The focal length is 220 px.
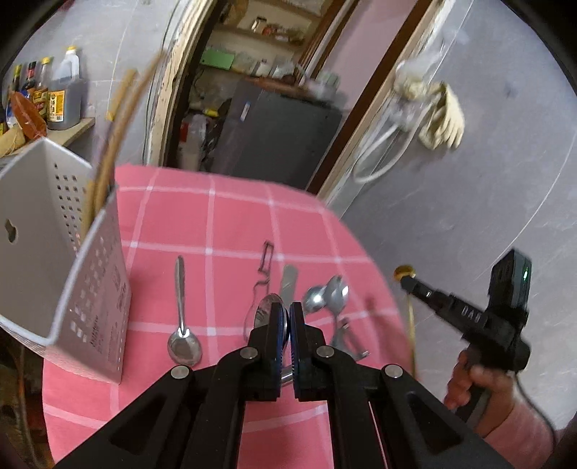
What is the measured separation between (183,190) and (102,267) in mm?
235

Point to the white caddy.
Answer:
[89,288]

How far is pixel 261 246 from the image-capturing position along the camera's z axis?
319mm

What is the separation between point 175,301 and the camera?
0.220 metres

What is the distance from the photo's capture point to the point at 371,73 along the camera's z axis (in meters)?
0.841

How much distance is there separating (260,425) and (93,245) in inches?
7.76

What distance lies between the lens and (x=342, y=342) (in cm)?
25.0

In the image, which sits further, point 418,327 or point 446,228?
point 418,327

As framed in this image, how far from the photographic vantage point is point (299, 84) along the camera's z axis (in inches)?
41.69

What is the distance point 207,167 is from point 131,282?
1661 millimetres

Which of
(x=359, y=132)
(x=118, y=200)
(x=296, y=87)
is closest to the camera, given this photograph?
(x=118, y=200)

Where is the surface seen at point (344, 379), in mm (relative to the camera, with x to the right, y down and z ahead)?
(20, 43, 64)

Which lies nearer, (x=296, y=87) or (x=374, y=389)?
(x=374, y=389)

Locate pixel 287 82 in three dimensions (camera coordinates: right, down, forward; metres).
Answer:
(0.017, -1.005, 1.043)

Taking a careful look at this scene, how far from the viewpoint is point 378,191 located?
32.73 inches

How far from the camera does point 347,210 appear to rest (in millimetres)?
1001

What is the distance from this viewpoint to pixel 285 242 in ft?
1.127

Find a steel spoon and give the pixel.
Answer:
(266, 310)

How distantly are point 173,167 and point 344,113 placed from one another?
124.2 centimetres
